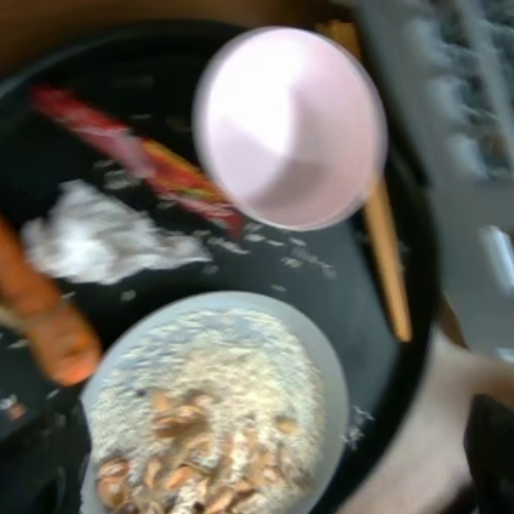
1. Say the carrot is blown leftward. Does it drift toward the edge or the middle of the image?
the edge
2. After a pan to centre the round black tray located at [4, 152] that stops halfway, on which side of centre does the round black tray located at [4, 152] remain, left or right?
left
